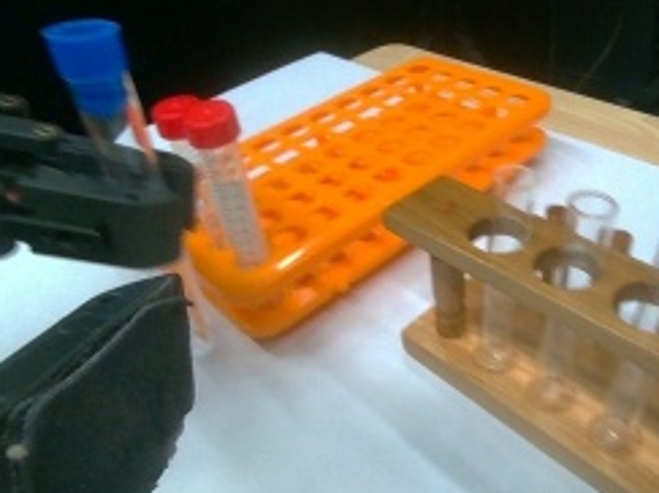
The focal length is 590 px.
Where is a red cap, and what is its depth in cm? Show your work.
Location: (212, 120)
Opposite edges: (188, 129), (233, 118)
Size in the image = √((233 - 188)² + (129 - 118)²) = 46 px
Actual size ≈ 1.7 cm
Depth = focal length · actual size / size in the image = 590 · 1.7 / 46 = 21.8 cm
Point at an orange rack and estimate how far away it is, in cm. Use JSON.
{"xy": [435, 120], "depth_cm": 37.3}
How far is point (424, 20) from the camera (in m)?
1.58
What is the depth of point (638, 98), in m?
1.59
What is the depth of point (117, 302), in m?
0.08
